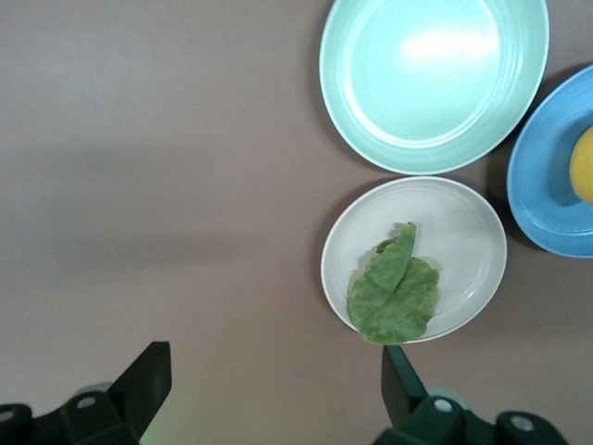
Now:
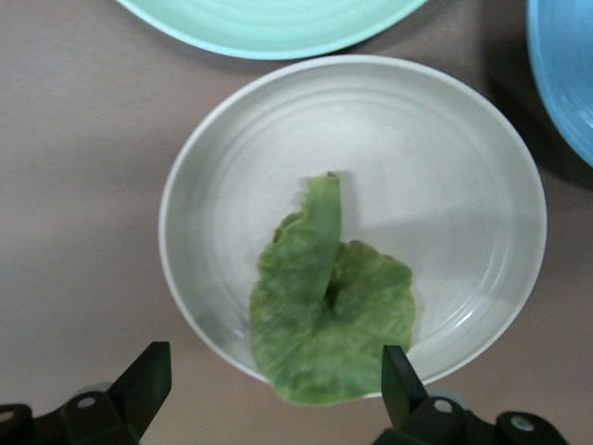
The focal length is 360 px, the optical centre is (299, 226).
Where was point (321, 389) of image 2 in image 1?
[383, 337]
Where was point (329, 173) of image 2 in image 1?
[409, 222]
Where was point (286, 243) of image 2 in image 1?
[384, 254]
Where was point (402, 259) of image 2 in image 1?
[436, 268]
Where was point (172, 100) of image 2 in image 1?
[339, 177]
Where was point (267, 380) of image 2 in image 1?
[355, 328]
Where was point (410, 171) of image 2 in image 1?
[447, 226]
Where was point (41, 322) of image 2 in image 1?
[215, 286]
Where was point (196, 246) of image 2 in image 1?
[334, 250]
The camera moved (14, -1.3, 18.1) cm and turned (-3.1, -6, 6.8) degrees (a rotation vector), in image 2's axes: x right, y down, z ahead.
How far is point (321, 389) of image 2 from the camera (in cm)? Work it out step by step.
In image 1: (383, 337)
Lens distortion: small
With the camera's turn undone = (383, 337) rotated by (3.1, 6, -6.8) degrees = (434, 306)
Parallax in x = 434 - 321 = 113 px
Pixels from centre = 434 - 299 = 135 px
Depth = (focal length * move right - pixels from centre * move ahead) / parallax = (360 * 14 - 135 * 18.1) / 113 = (5040 - 2443.5) / 113 = 2596.5 / 113 = 23.0 cm
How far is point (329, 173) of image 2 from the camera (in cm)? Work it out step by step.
In image 1: (409, 222)
Lens distortion: small
With the camera's turn undone = (409, 222) rotated by (3.1, 6, -6.8) degrees = (450, 186)
Parallax in x = 450 - 329 = 121 px
Pixels from centre = 450 - 299 = 151 px
Depth = (focal length * move right - pixels from centre * move ahead) / parallax = (360 * 14 - 151 * 18.1) / 121 = (5040 - 2733.1) / 121 = 2306.9 / 121 = 19.1 cm
